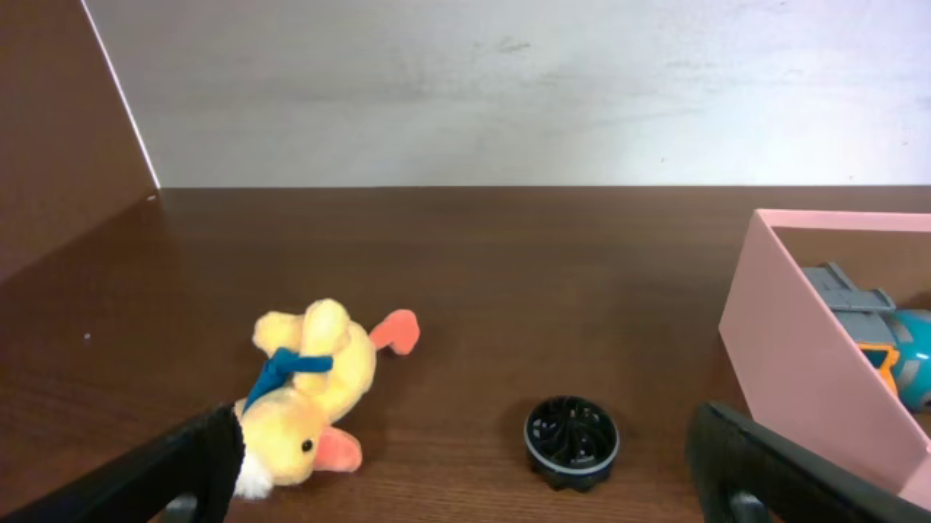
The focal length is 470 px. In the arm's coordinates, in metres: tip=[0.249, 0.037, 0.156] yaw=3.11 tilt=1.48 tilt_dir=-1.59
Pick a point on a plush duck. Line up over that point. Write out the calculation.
Plush duck: at (317, 371)
Where the gripper would land: below the picture
Error right in the picture: about -0.089 m
Error up in the picture: about 0.127 m
Picture right, in the arm's axes = (cos(yaw), sin(yaw)) = (cos(3.11), sin(3.11)) = (-1.000, 0.032)
Picture up, in the arm's axes = (-sin(yaw), cos(yaw)) = (-0.032, -1.000)
Move = error right * picture right + error up * picture up = -0.089 * (-1.000, 0.032) + 0.127 * (-0.032, -1.000) = (0.085, -0.130) m
Target = tip + move = (0.249, 0.037) + (0.085, -0.130) = (0.334, -0.093) m
Distance to move = sqrt(0.085^2 + (-0.130)^2) = 0.155 m
Lined up to begin with (within 0.02 m)? 0.155 >= 0.02, so no
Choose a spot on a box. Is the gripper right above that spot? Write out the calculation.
Box: at (819, 394)
Where the gripper would land: below the picture
Error right in the picture: about 0.162 m
Error up in the picture: about 0.094 m
Picture right, in the arm's axes = (cos(yaw), sin(yaw)) = (cos(3.11), sin(3.11)) = (-1.000, 0.032)
Picture up, in the arm's axes = (-sin(yaw), cos(yaw)) = (-0.032, -1.000)
Move = error right * picture right + error up * picture up = 0.162 * (-1.000, 0.032) + 0.094 * (-0.032, -1.000) = (-0.165, -0.089) m
Target = tip + move = (0.249, 0.037) + (-0.165, -0.089) = (0.084, -0.052) m
Distance to move = sqrt((-0.165)^2 + (-0.089)^2) = 0.187 m
Lined up (within 0.02 m)? 0.187 >= 0.02, so no
